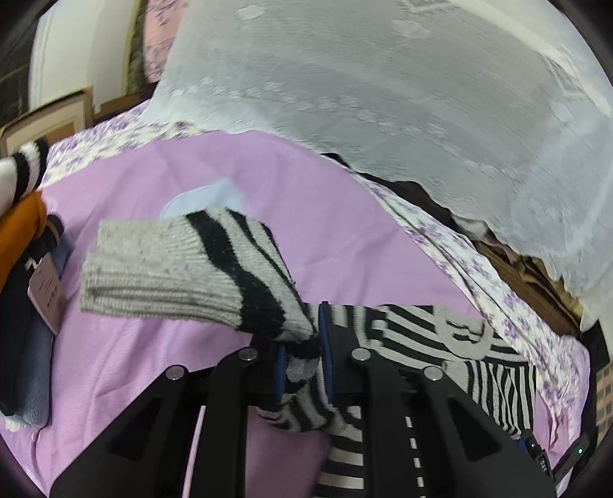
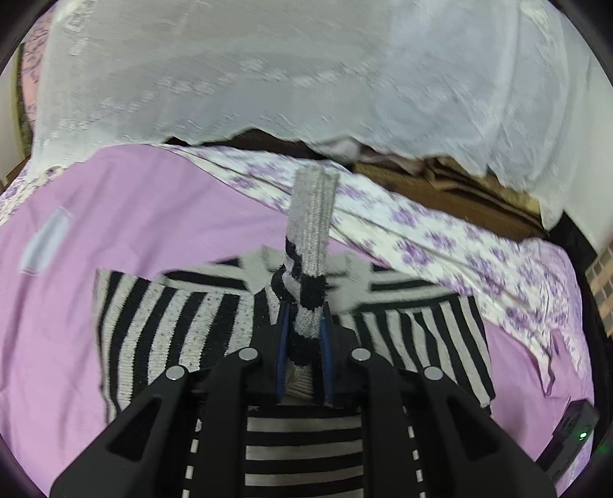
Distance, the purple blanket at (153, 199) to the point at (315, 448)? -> 389 millimetres
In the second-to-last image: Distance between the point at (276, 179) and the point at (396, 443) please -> 433 millimetres
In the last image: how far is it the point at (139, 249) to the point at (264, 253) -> 170 millimetres
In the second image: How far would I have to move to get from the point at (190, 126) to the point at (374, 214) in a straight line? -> 486 millimetres
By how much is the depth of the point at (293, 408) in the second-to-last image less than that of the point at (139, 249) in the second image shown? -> 78 millimetres
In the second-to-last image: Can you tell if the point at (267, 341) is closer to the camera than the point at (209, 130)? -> yes
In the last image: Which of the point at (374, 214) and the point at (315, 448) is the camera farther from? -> the point at (374, 214)
